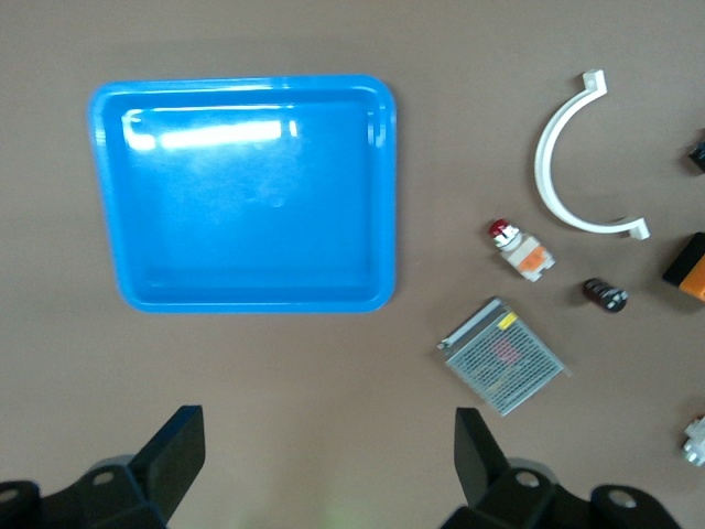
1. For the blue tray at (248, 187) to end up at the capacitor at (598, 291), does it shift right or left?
right
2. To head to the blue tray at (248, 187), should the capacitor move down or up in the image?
up
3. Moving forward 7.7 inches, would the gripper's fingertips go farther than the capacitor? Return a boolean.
false
